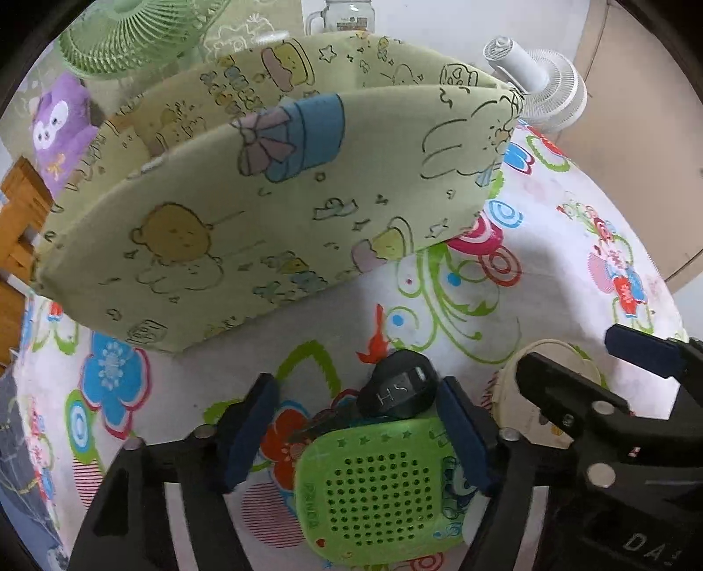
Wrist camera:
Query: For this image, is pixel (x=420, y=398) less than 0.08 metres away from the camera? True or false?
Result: False.
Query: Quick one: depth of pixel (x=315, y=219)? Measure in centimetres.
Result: 8.5
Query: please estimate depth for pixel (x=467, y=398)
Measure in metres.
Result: 0.091
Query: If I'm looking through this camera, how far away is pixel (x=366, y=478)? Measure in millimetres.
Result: 100
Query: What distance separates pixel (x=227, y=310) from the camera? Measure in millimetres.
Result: 109
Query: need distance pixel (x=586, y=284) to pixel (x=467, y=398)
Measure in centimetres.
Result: 15.0
